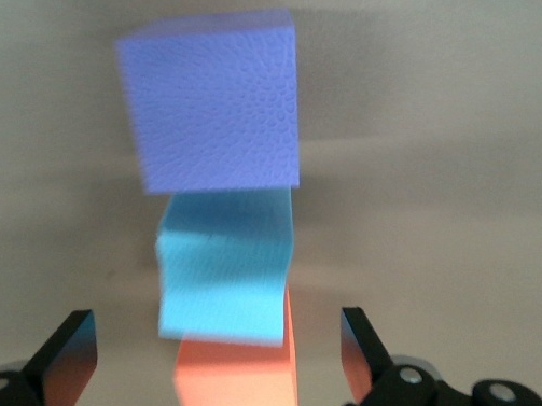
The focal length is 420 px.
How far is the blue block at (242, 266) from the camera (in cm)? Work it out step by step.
Physical size ~ 5.5 cm
Edge pixels: (160, 266), (289, 266)
Size in pixels = 289 - 160 = 129 px
Depth = focal length * physical size / size in pixels = 420 * 5.5 / 129 = 17.9 cm
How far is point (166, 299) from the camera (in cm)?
18.2
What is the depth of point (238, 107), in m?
0.15
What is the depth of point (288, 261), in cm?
16.9
